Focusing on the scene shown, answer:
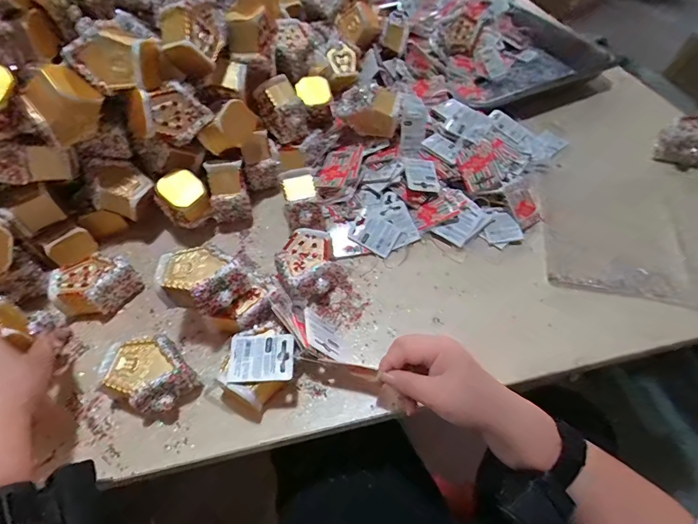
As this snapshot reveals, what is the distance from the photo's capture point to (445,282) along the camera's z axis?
0.46m

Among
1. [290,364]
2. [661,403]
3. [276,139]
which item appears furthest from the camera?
[276,139]

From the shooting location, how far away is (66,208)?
480 mm

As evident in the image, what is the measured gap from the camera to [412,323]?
42.5 centimetres

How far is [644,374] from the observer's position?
0.40 meters

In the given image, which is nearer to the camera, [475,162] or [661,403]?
[661,403]

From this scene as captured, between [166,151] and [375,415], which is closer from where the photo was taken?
[375,415]

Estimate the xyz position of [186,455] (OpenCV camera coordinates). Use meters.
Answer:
(-0.152, 0.180, 0.350)

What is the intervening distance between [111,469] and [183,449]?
63 millimetres

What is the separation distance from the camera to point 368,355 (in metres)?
0.40

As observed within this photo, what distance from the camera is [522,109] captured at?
76.2cm

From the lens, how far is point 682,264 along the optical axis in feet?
1.66

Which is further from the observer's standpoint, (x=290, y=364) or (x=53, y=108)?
(x=53, y=108)

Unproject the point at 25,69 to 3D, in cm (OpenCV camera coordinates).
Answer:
(-34.9, -20.7, 40.5)

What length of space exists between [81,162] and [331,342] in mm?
379

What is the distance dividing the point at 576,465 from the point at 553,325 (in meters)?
0.15

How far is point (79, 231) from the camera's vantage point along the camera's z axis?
18.44 inches

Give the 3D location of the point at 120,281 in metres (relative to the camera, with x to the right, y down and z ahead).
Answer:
(-0.261, 0.023, 0.429)

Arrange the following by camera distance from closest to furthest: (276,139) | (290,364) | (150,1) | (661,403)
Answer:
(290,364) → (661,403) → (150,1) → (276,139)

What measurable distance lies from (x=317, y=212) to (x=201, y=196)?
14.3cm

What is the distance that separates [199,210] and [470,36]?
572mm

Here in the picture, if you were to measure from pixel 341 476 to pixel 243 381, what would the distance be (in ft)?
0.60

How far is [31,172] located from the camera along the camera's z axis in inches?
16.37
